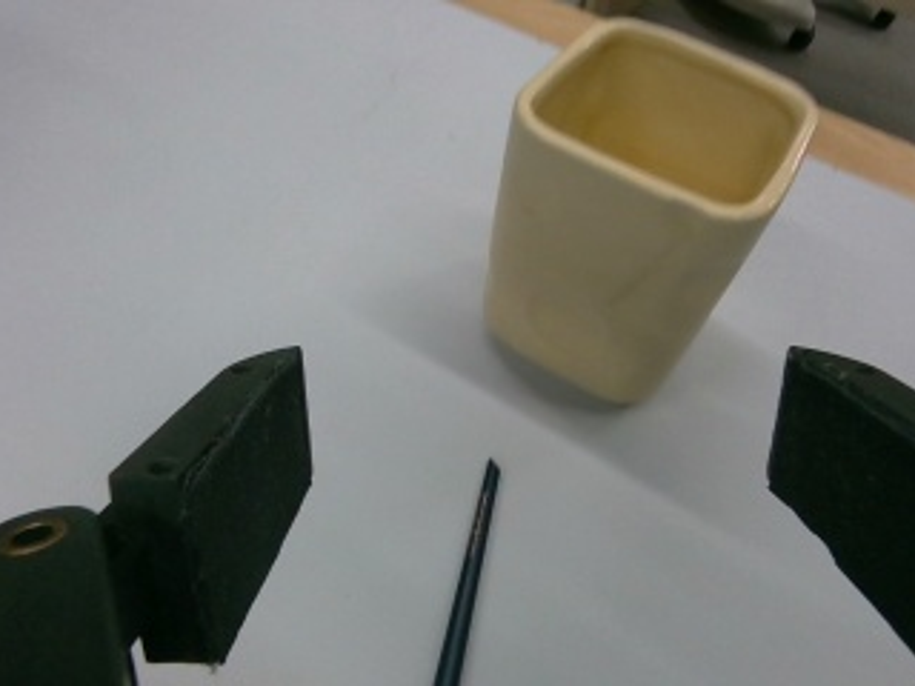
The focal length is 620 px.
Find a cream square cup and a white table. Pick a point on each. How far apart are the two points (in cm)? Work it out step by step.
Cream square cup: at (644, 215), depth ≈ 17.1 cm
White table: at (95, 215), depth ≈ 28.5 cm
Gap in the image plane ≈ 22.5 cm
Depth gap = 28.5 − 17.1 = 11.4 cm
Straight-line distance = √(gap in the image plane² + depth gap²) = √(22.5² + 11.4²) = 25.2 cm
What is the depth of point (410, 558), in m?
0.210
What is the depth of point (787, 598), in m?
0.214
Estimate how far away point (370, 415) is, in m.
0.239
